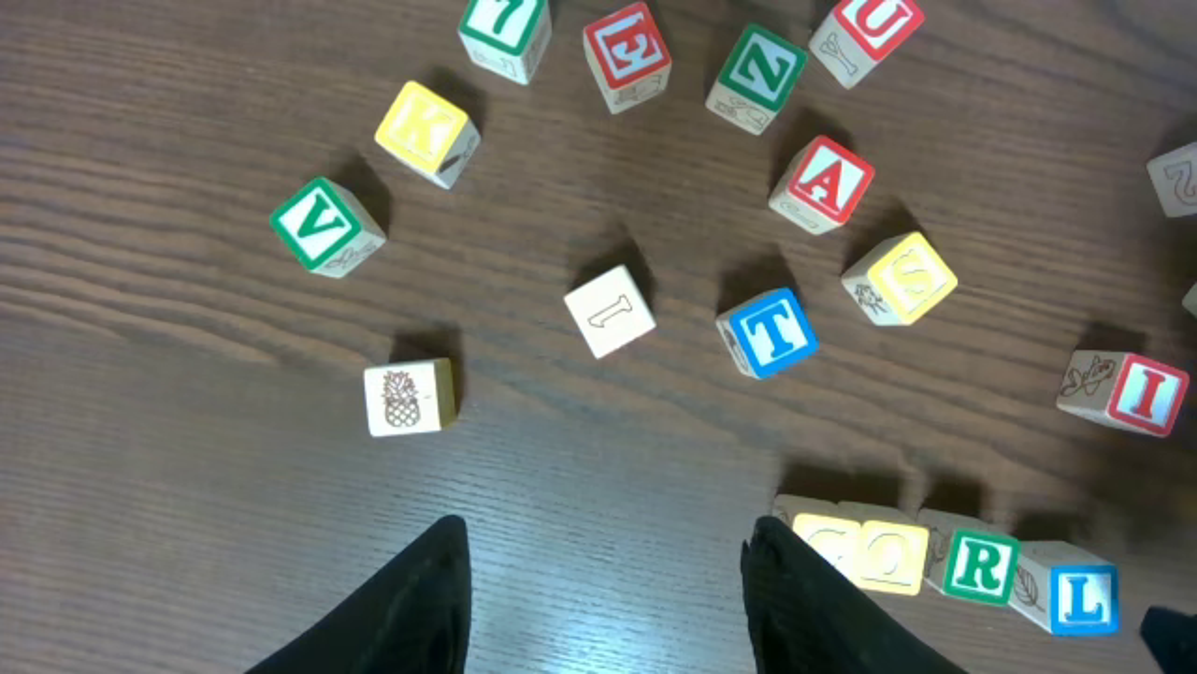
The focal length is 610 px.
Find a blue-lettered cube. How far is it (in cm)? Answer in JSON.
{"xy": [771, 339], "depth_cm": 25.9}
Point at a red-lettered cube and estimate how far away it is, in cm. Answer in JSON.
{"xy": [816, 197], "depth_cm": 25.9}
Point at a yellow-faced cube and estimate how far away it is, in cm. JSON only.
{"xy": [431, 139], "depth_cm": 25.6}
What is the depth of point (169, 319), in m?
0.286
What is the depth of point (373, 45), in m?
0.286
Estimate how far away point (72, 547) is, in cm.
28.7
